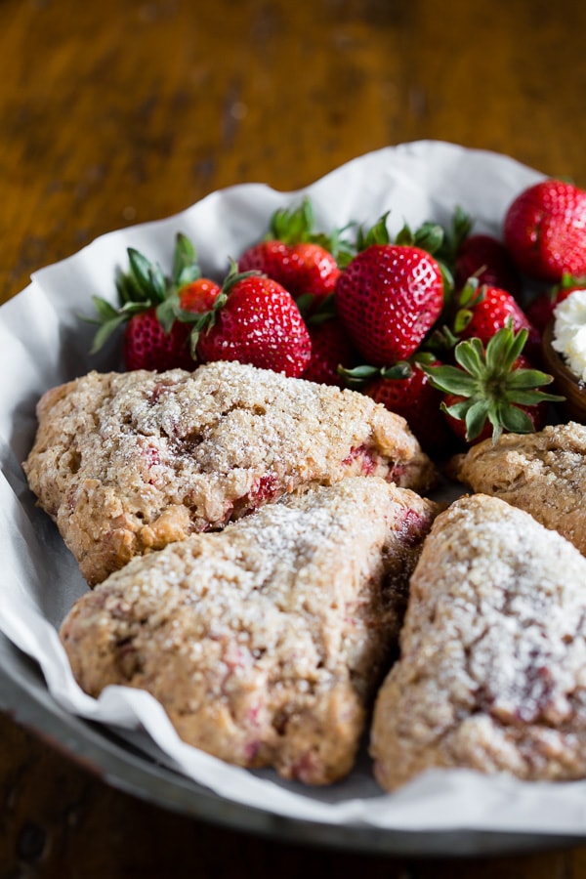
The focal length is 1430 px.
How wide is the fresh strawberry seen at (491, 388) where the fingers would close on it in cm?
3 cm
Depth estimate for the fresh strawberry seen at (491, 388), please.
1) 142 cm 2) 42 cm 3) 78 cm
2)
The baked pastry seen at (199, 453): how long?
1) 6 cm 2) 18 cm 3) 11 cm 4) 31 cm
3)
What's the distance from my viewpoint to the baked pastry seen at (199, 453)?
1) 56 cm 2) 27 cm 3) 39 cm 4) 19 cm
3)
